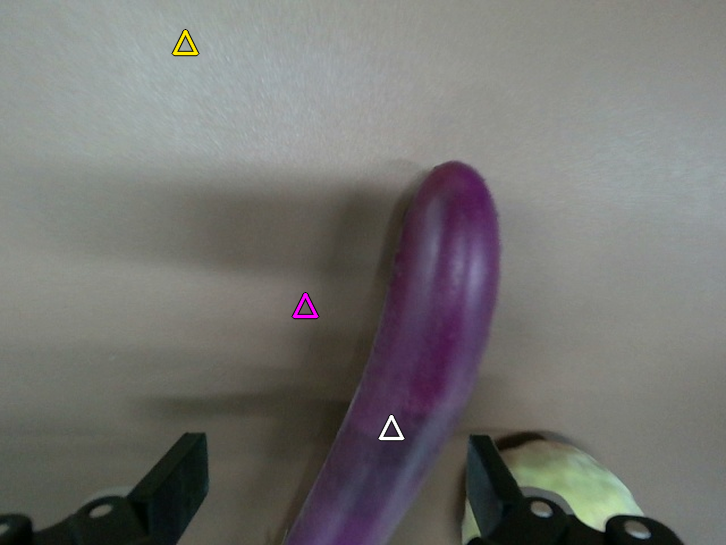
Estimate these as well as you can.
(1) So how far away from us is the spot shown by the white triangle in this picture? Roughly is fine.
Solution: 6 in
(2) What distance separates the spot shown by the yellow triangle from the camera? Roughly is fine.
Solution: 6 in
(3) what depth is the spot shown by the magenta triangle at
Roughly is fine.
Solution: 7 in
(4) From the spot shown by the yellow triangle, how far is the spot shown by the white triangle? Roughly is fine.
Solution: 6 in
